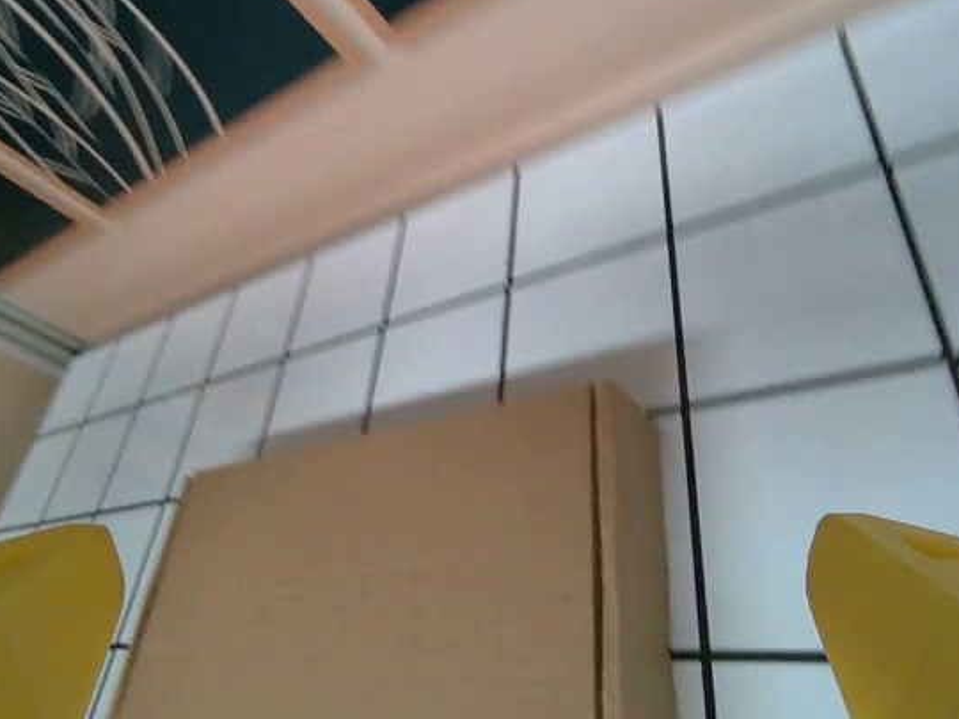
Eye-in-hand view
How far to the left or right of where the gripper is pointing is the box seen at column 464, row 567? A rough figure will do.
=> 5 mm to the right
Checking: how far is the box from my camera right now? A rough figure will do.
=> 275 mm
up/down in my cam frame to face the box
=> down
